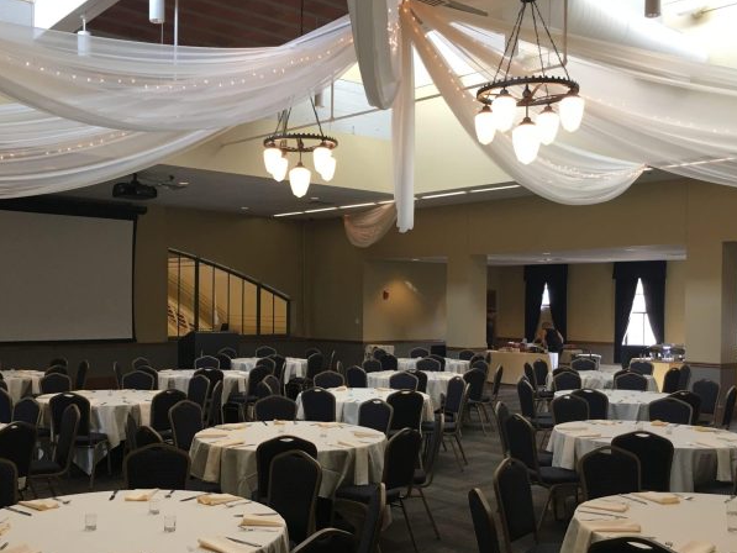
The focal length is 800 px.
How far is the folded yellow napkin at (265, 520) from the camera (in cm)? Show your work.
Endpoints: (241, 520), (284, 522)
True size ≈ 22.3 cm
Size in the image = √((284 − 241)² + (522 − 520)²) = 43 px
Depth = focal length × true size / size in the image = 800 × 22.3 / 43 = 414.9 cm
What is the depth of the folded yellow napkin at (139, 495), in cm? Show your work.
Endpoints: (124, 495), (154, 495)
True size ≈ 17.0 cm
Size in the image = 154 − 124 = 30 px
Depth = focal length × true size / size in the image = 800 × 17.0 / 30 = 453.3 cm
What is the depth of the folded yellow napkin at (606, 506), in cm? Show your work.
Endpoints: (580, 504), (628, 509)
True size ≈ 26.8 cm
Size in the image = √((628 − 580)² + (509 − 504)²) = 48 px
Depth = focal length × true size / size in the image = 800 × 26.8 / 48 = 446.7 cm
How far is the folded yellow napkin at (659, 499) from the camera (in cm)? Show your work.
Endpoints: (632, 496), (680, 500)
True size ≈ 27.6 cm
Size in the image = √((680 − 632)² + (500 − 496)²) = 48 px
Depth = focal length × true size / size in the image = 800 × 27.6 / 48 = 460.0 cm
